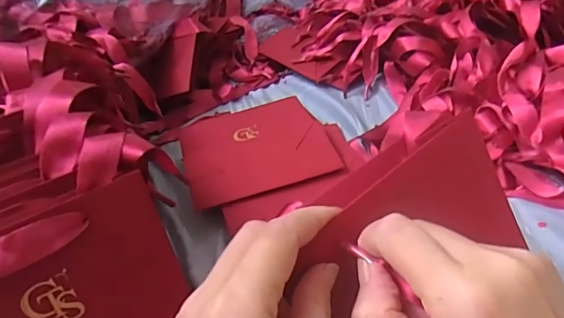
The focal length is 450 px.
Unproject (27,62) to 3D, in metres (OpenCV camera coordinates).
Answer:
(-0.189, -0.072, 0.332)

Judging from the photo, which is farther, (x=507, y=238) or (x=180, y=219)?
(x=180, y=219)

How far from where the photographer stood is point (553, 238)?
0.36 meters

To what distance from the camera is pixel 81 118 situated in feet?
0.89

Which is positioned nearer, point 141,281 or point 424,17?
point 141,281

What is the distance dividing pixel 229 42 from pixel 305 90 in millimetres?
155

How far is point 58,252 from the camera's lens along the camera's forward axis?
9.56 inches

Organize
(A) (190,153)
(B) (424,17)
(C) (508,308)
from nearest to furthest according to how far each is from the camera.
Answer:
(C) (508,308)
(A) (190,153)
(B) (424,17)

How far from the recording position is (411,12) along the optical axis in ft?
1.81

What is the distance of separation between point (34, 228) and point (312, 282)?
148 mm

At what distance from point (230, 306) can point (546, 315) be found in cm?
11.5

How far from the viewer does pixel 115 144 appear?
0.26 meters

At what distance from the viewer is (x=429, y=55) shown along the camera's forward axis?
0.51m

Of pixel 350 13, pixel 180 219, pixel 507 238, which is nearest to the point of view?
pixel 507 238

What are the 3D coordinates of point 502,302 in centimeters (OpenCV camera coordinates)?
(7.7, 5.0, 15.7)

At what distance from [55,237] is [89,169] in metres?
0.04

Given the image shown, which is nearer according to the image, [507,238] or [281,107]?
[507,238]

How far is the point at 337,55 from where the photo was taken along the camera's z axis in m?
0.61

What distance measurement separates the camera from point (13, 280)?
23.4cm

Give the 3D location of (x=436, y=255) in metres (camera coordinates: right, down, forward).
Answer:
(0.059, 0.037, 0.172)

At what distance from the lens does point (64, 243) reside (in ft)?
0.79

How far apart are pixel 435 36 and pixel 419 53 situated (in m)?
0.05

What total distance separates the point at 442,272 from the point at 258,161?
0.27m
